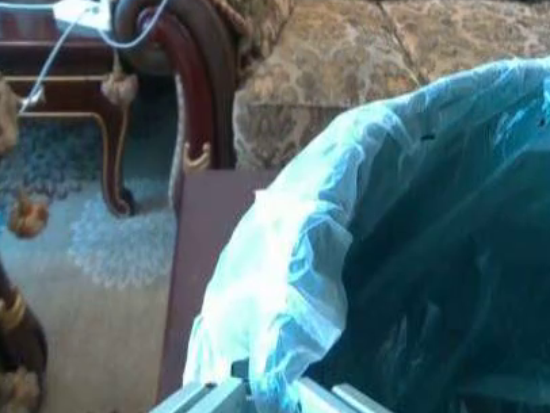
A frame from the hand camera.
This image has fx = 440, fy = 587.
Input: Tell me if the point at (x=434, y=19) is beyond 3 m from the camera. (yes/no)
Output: no
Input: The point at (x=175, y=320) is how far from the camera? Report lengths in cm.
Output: 60.3
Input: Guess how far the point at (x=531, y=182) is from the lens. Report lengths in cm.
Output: 26.3
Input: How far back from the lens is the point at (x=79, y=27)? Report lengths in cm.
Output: 124.0
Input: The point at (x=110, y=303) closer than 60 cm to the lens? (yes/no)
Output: no
